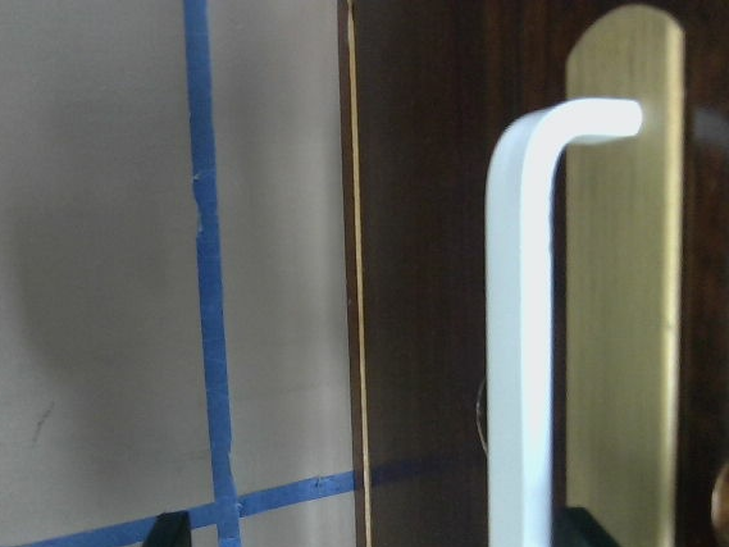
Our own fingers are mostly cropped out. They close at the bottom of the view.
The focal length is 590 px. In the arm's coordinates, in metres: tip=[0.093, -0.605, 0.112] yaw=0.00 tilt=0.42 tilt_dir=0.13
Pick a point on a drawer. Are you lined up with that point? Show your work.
Drawer: at (420, 320)
Spot straight below the gripper: (247, 425)
Error right in the image ≈ 0.049 m
Error up in the image ≈ 0.049 m
Image right, in the arm's axes = (cos(yaw), sin(yaw)) = (cos(0.00), sin(0.00)) = (1.000, 0.000)
Image up, in the arm's axes = (-sin(yaw), cos(yaw)) = (0.000, 1.000)
Move = error right × image right + error up × image up = 0.049 × (1.000, 0.000) + 0.049 × (0.000, 1.000) = (0.049, 0.049) m
Target = tip + move = (0.093, -0.605) + (0.049, 0.049) = (0.142, -0.556) m
Distance to move = √(0.049² + 0.049²) = 0.069 m
Lined up (within 0.02 m)? 0.069 ≥ 0.02, so no
